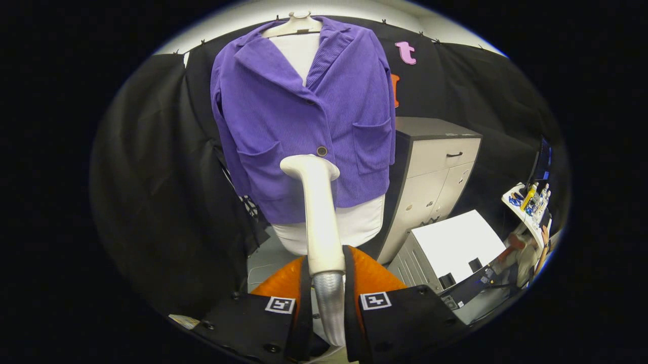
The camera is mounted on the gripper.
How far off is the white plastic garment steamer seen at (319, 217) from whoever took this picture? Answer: I'd say 13.7 cm.
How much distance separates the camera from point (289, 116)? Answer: Its depth is about 30.9 cm.
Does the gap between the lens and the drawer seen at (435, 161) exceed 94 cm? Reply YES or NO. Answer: NO
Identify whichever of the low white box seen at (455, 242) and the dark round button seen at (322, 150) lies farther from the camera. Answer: The low white box is deeper.
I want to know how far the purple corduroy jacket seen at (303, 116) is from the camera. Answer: The camera is 31.4 cm from the purple corduroy jacket seen at (303, 116).
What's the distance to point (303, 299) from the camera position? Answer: About 7.1 cm.
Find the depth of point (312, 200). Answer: The camera is 15.2 cm from point (312, 200).
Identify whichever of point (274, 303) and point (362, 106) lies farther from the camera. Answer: Point (362, 106).
